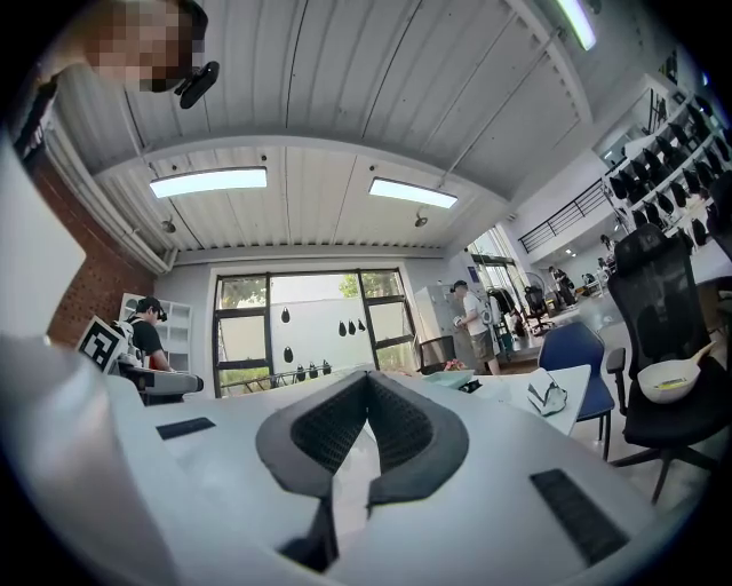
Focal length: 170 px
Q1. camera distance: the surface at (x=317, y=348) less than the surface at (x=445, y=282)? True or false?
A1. true

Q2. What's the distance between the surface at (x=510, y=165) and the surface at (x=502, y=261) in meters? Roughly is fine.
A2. 4.2 metres

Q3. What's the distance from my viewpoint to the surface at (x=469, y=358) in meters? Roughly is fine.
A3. 2.6 metres

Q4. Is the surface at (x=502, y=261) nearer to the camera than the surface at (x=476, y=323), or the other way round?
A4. the surface at (x=476, y=323)

